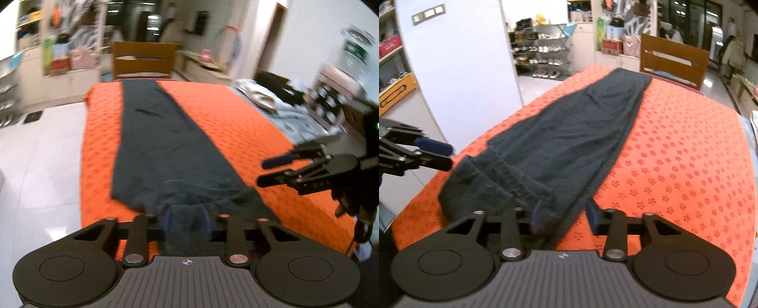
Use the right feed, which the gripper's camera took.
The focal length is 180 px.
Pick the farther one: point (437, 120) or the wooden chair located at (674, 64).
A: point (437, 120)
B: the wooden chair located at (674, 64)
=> A
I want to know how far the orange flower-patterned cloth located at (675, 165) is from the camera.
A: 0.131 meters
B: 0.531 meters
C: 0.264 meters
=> C
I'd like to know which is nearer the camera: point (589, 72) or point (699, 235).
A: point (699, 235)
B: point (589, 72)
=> A
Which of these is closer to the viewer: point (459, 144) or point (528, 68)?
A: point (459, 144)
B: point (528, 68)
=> A
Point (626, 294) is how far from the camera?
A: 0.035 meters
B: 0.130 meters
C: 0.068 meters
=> A
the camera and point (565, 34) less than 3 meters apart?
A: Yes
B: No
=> A
